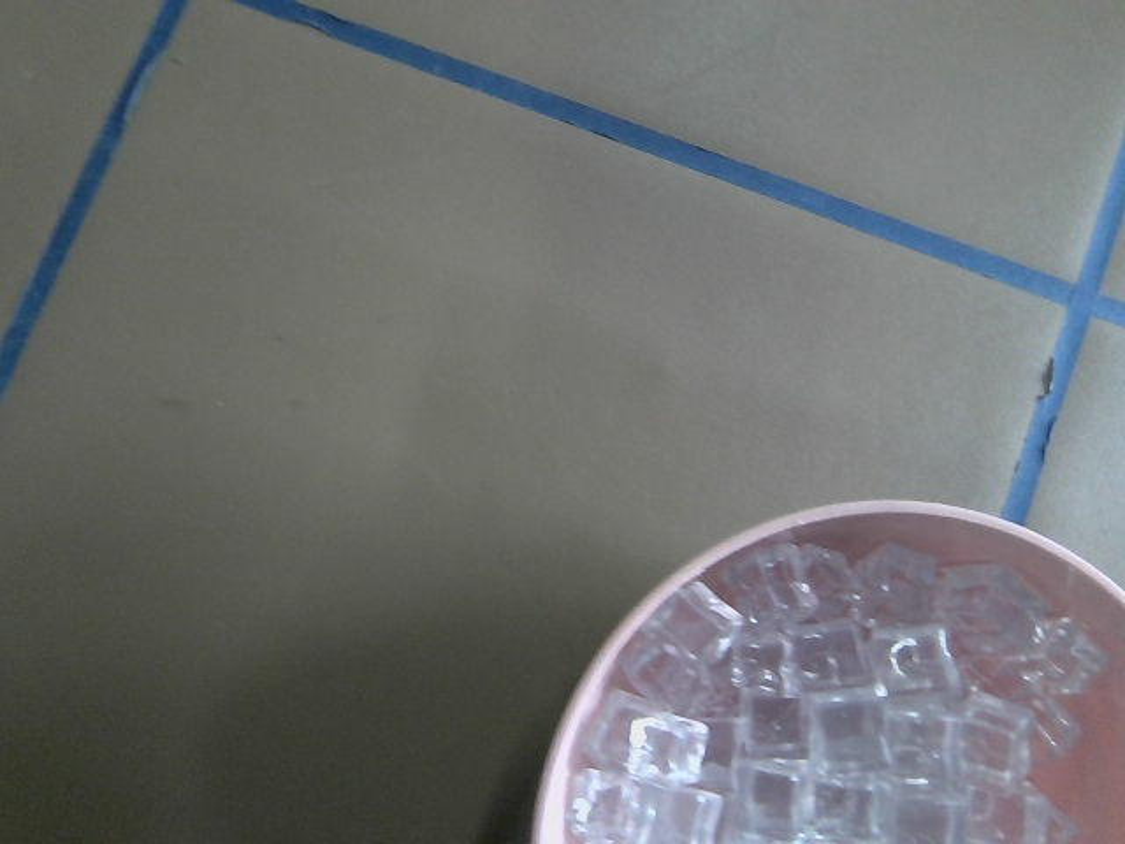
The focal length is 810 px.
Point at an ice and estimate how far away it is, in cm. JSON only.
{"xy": [911, 660], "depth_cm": 27.0}
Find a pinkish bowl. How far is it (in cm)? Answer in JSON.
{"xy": [1083, 781], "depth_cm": 27.8}
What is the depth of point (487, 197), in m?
0.34
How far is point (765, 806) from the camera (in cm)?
26.4
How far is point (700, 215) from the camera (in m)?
0.34
